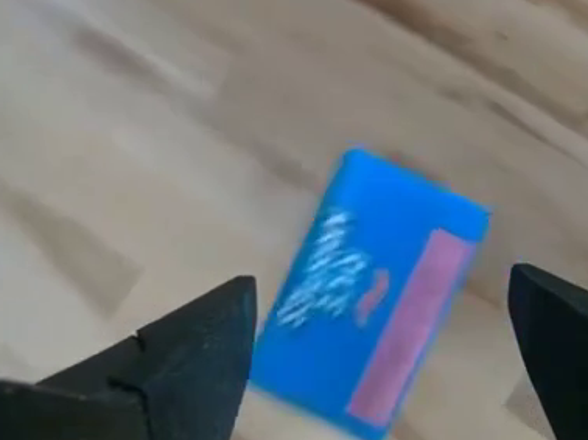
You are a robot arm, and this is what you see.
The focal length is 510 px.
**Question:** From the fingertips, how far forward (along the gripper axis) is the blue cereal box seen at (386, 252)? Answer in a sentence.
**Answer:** Ignoring sideways offset, the blue cereal box seen at (386, 252) is ahead of the fingertips along the gripper's pointing direction by 1.0 inches.

